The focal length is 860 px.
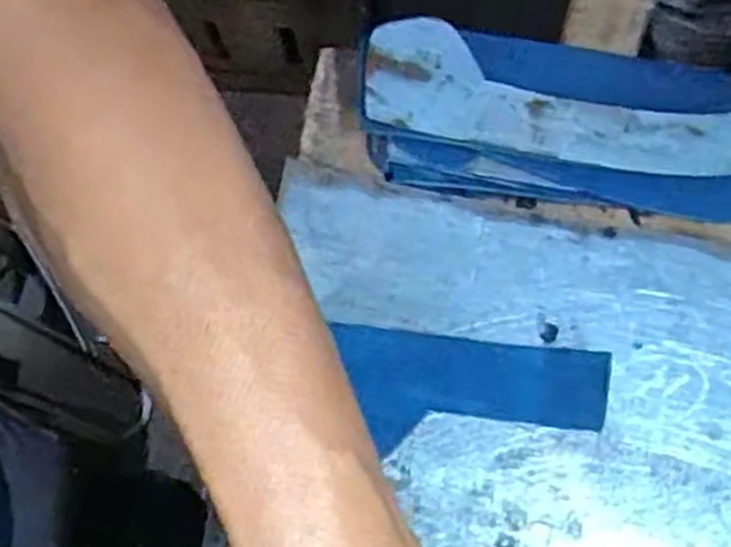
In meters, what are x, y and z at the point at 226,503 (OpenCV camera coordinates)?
(-0.039, 0.064, 0.239)

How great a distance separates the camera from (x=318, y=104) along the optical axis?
44.4 cm

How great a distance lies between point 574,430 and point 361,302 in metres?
0.11

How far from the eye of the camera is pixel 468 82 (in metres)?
0.41

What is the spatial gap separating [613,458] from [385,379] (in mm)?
106

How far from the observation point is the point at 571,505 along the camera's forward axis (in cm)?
36.9

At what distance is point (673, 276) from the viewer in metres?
0.40

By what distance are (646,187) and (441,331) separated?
4.70 inches

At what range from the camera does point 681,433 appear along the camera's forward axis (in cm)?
37.9

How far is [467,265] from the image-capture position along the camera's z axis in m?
0.40

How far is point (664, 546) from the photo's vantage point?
36.3cm

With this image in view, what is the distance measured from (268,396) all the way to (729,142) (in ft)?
0.90

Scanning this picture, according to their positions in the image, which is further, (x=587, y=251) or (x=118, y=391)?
(x=118, y=391)

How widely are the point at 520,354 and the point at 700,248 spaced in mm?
102

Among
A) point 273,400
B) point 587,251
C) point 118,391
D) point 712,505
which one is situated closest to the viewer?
point 273,400

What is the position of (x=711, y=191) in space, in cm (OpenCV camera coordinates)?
(16.3, -3.9, 40.3)

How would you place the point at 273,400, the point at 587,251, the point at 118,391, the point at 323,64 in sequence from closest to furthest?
the point at 273,400, the point at 587,251, the point at 323,64, the point at 118,391

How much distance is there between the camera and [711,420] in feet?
1.25

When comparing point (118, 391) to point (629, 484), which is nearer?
point (629, 484)

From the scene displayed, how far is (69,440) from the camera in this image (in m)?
0.60

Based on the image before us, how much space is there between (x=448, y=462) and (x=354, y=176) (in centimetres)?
14.5

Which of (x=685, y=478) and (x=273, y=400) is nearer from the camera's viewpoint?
(x=273, y=400)

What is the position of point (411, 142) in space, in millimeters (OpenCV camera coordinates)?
(22, -62, 410)
